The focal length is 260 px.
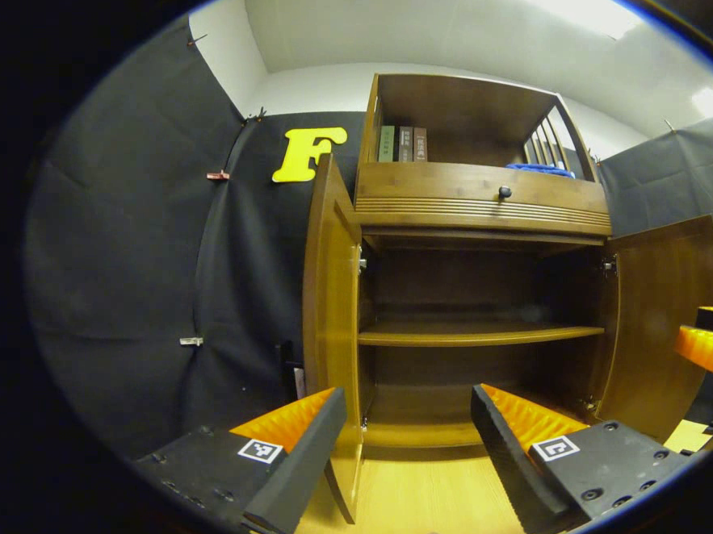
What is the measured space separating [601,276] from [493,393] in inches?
21.59

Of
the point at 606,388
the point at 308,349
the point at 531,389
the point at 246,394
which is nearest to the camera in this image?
the point at 308,349

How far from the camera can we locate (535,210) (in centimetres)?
40.7

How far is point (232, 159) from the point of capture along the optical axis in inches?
39.13

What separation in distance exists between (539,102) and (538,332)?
83.2cm

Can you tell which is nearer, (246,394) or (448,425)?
(448,425)

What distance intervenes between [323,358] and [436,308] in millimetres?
679

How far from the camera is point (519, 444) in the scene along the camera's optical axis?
0.197ft

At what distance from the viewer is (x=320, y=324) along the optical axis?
191 mm

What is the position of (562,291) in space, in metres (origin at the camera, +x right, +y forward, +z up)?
(0.590, 0.572, -0.084)

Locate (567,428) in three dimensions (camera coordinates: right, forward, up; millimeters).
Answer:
(81, 58, -78)

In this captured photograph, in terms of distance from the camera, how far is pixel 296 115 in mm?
1056

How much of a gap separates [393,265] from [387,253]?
0.163ft

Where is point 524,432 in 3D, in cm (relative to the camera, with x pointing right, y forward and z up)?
(6.4, 6.8, -7.9)

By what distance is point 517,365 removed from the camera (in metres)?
0.72

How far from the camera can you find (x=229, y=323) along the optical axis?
2.920ft

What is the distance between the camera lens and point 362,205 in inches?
18.80

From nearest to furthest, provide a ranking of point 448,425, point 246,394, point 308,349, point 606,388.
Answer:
point 308,349
point 606,388
point 448,425
point 246,394

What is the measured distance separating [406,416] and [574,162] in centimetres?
147.2

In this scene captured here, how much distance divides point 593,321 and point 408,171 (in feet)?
1.92

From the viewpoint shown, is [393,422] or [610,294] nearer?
[610,294]

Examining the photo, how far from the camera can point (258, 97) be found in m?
1.50

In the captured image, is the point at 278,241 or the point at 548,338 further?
the point at 278,241
